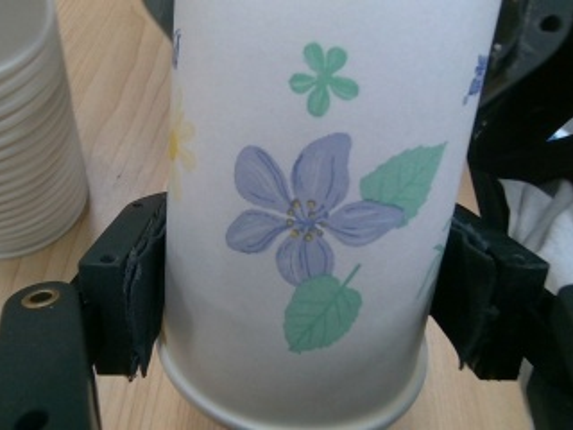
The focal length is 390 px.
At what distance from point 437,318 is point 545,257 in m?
0.178

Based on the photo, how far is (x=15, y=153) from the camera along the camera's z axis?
11.7 cm

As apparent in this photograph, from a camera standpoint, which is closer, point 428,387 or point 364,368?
point 364,368

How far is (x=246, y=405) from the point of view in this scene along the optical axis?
0.254 ft

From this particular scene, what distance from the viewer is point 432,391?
0.191 meters

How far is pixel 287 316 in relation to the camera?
0.070m

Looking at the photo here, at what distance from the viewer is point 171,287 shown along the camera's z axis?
0.080 m

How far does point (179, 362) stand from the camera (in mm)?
83

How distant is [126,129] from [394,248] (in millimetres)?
190

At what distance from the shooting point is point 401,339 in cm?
7.9

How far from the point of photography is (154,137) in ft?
0.713

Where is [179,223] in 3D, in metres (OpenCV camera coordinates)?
(-0.021, 0.002, 0.073)

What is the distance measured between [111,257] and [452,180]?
6.3cm

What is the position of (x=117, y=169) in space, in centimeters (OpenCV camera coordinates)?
(-9.0, -2.4, 19.9)

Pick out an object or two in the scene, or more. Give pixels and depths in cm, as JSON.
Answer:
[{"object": "cup", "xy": [319, 180], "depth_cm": 6.2}]

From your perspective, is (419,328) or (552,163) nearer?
(419,328)

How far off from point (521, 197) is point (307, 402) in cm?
29.1

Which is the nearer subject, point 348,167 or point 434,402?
point 348,167
